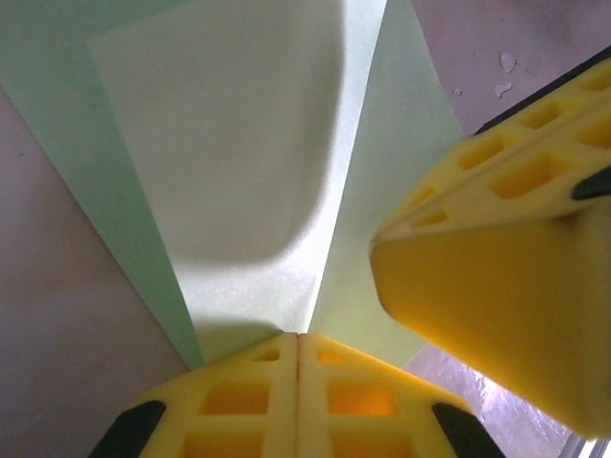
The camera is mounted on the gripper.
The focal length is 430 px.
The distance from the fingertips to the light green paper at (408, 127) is 6.7 cm.
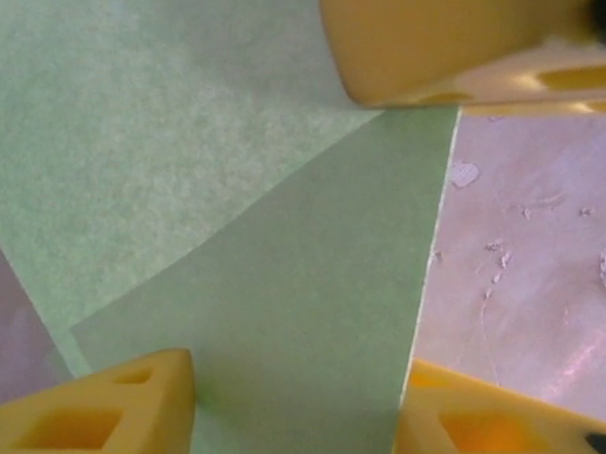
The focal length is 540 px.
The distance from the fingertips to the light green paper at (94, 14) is 8.6 cm.
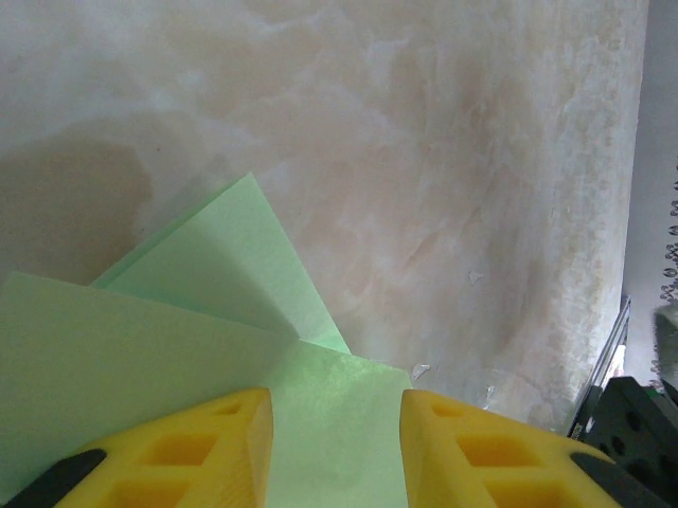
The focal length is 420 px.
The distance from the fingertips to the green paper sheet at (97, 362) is 5.0 cm.
